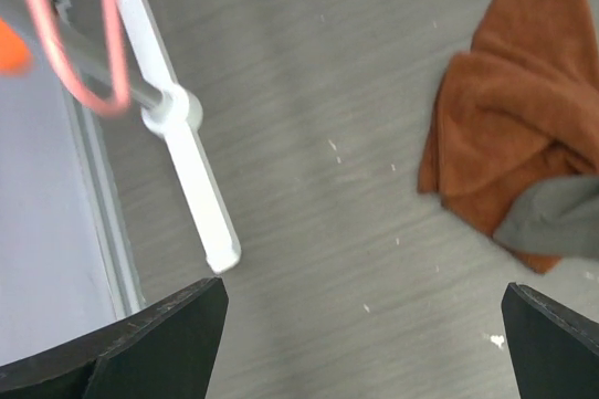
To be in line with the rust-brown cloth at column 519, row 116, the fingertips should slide one hundred twenty-nine millimetres right.
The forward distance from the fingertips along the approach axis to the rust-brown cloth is two hundred fifty millimetres.
